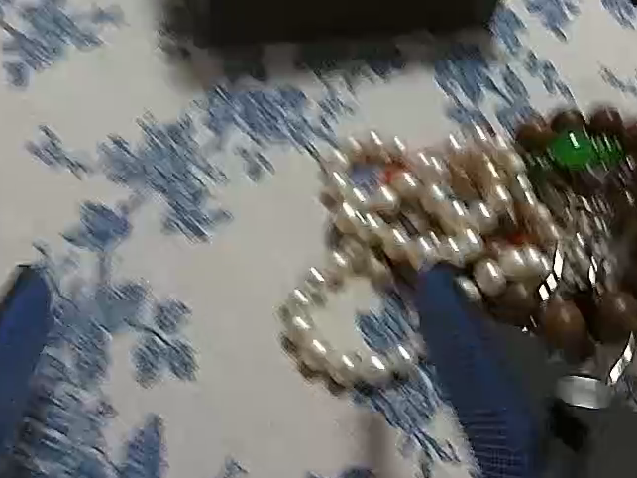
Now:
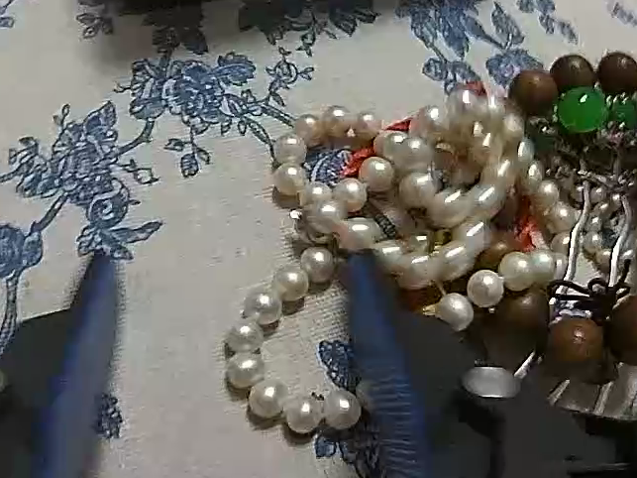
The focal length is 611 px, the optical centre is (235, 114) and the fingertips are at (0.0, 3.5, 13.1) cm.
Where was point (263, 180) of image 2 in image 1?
[314, 187]
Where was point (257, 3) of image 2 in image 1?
[308, 47]
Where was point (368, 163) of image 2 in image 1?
[400, 179]
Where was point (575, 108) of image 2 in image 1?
[566, 147]
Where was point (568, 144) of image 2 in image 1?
[559, 177]
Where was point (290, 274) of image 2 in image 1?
[339, 260]
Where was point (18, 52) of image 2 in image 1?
[106, 67]
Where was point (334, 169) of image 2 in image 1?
[371, 183]
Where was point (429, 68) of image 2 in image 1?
[449, 112]
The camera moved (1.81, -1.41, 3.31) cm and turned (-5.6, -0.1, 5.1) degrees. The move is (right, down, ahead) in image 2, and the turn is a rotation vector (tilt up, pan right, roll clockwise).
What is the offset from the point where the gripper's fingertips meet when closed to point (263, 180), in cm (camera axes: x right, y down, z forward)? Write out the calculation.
Match in image 1: (314, 187)
Lens distortion: small
Without the rotation = (314, 187) rotated by (5.6, 0.1, -5.1) degrees = (318, 120)
Disparity in y = 120 - 180 = -60 px
Pixels from centre = 120 - 114 = 6 px
Depth = (focal length × move down - pixels from centre × move ahead) / disparity = (611 × (-1.41) - 6 × 3.31) / (-60) = (-861.51 - 19.86) / (-60) = -881.37 / (-60) = 14.7 cm
Right of the camera = (x - centre x) × depth / focal length = (263 - 235) × 14.7 / 611 = 0.7 cm
Down from the camera = (y - centre y) × depth / focal length = (180 - 114) × 14.7 / 611 = 1.6 cm
Offset = (right, down, depth) - fingertips = (0.7, 1.6, 14.7) - (0.0, 3.5, 13.1) = (0.7, -1.9, 1.6) cm
Between the fingers? no
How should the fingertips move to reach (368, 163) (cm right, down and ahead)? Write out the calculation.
Match in image 1: (400, 179)
Lens distortion: small
Without the rotation = (400, 179) rotated by (5.6, 0.1, -5.1) degrees = (403, 104)
Disparity in y = 104 - 163 = -59 px
Pixels from centre = 104 - 114 = -10 px
Depth = (focal length × move down - pixels from centre × move ahead) / disparity = (611 × (-1.41) - (-10) × 3.31) / (-59) = (-861.51 - (-33.1)) / (-59) = -828.41 / (-59) = 14.0 cm
Right of the camera = (x - centre x) × depth / focal length = (368 - 235) × 14.0 / 611 = 3.0 cm
Down from the camera = (y - centre y) × depth / focal length = (163 - 114) × 14.0 / 611 = 1.1 cm
Offset = (right, down, depth) - fingertips = (3.0, 1.1, 14.0) - (0.0, 3.5, 13.1) = (3.0, -2.4, 0.9) cm
Between the fingers? no
